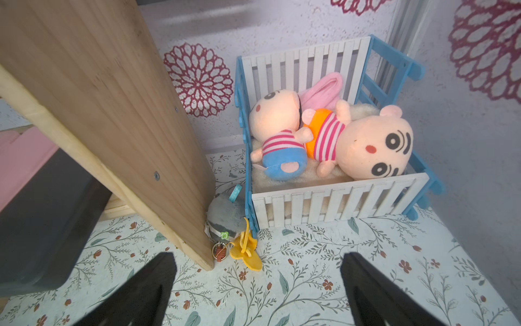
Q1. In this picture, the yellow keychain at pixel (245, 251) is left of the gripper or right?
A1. Left for the yellow keychain at pixel (245, 251).

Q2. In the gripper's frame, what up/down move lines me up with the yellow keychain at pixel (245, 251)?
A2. It's 7.0 in down in the gripper's frame.

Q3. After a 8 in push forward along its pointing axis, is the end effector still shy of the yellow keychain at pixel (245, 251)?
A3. no

